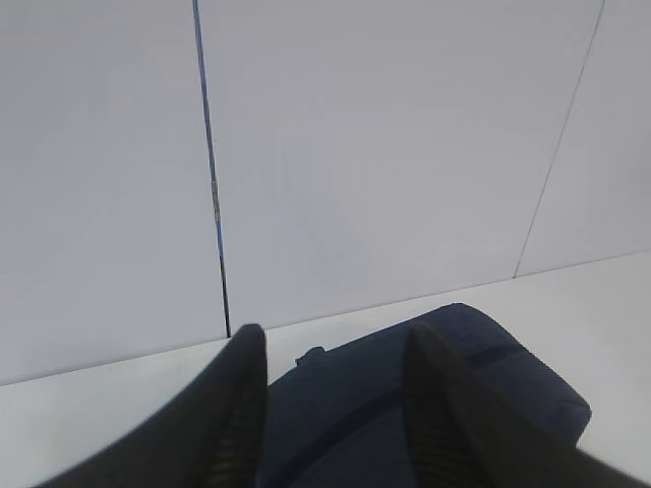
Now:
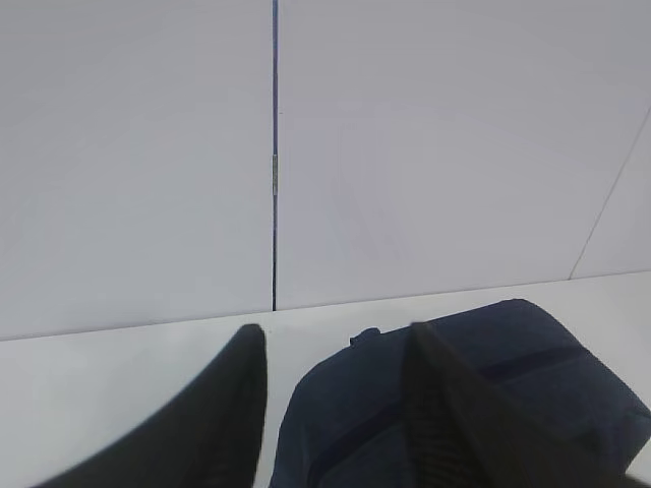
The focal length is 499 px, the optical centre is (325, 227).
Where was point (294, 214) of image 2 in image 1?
[239, 238]
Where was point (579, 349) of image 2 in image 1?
[514, 346]
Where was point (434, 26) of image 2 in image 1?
[357, 49]
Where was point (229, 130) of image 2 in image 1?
[164, 161]
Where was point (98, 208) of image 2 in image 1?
[32, 251]
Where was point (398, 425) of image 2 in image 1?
[346, 441]
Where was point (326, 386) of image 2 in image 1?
[274, 410]
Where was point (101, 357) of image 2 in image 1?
[49, 404]
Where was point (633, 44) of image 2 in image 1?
[545, 53]
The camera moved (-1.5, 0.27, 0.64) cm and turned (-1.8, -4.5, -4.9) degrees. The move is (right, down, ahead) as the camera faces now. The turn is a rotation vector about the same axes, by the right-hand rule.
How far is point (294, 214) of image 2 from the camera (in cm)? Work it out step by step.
In image 1: (239, 238)
Lens distortion: small
With the camera's turn undone = (239, 238) rotated by (1.8, 4.5, 4.9) degrees = (279, 217)
Parallax in x = 279 - 294 = -15 px
Pixels from centre = 279 - 325 = -46 px
Depth = (focal length × move right - pixels from centre × move ahead) / parallax = (499 × (-1.5) - (-46) × 0.64) / (-15) = (-748.5 - (-29.44)) / (-15) = -719.06 / (-15) = 47.9 cm
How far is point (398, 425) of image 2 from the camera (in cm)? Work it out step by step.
In image 1: (346, 441)
Lens distortion: small
With the camera's turn undone = (346, 441) rotated by (1.8, 4.5, 4.9) degrees = (367, 426)
Parallax in x = 367 - 398 = -31 px
Pixels from centre = 367 - 325 = 42 px
Depth = (focal length × move right - pixels from centre × move ahead) / parallax = (499 × (-1.5) - 42 × 0.64) / (-31) = (-748.5 - 26.88) / (-31) = -775.38 / (-31) = 25.0 cm
